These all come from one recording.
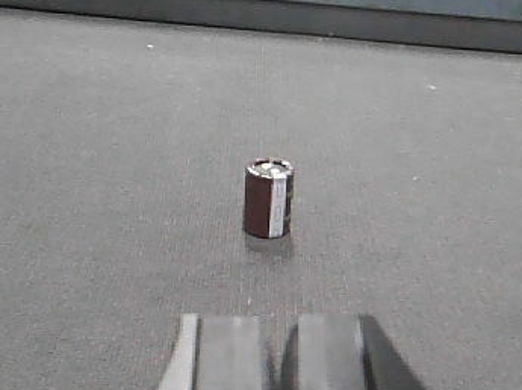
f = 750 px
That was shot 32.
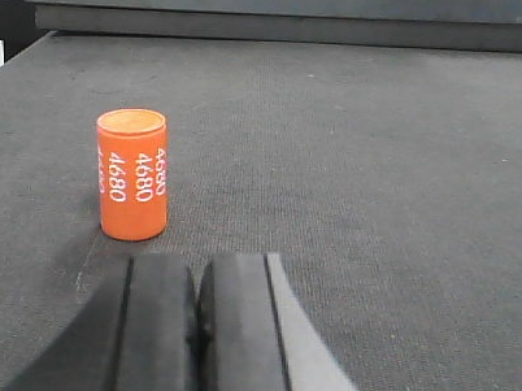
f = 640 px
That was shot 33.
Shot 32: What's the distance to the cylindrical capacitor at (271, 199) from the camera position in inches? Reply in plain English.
The cylindrical capacitor at (271, 199) sits 17.6 inches from the camera.
